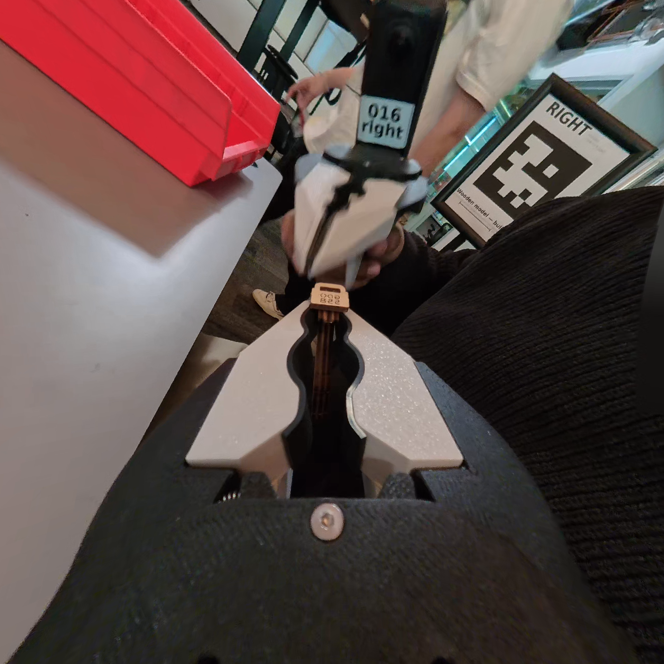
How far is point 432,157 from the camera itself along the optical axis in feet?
2.737

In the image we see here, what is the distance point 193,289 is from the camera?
232 mm

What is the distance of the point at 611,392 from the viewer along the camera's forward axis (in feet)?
0.474

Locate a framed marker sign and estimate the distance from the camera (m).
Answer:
(546, 162), 0.583 m

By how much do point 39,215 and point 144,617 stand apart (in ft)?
0.800

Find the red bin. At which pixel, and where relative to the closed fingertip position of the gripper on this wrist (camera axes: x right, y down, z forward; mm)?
[150,82], offset (-164, -211, 100)

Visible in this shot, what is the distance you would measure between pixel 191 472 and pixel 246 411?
19 millimetres

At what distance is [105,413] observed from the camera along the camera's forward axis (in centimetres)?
14.3

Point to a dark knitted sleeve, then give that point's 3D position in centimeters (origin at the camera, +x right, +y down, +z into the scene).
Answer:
(538, 359), at (13.0, 1.7, 17.6)

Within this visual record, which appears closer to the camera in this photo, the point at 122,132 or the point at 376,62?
the point at 376,62

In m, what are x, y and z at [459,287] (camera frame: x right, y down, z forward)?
(0.126, -0.044, 0.276)

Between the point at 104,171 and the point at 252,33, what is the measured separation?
5.045 ft

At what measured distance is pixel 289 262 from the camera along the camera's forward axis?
1.265ft

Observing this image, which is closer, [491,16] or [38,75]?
[38,75]

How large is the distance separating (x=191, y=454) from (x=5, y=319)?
152 mm

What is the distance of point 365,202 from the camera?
15.3 cm

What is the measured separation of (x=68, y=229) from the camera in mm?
188

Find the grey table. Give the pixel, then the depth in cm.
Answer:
(72, 323), 15.7 cm

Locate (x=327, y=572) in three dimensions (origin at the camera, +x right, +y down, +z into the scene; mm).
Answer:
(-1, 38, 44)

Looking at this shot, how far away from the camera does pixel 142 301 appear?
0.194m

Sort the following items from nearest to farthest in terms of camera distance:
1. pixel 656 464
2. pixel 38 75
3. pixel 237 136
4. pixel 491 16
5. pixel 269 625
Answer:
pixel 269 625, pixel 656 464, pixel 38 75, pixel 237 136, pixel 491 16
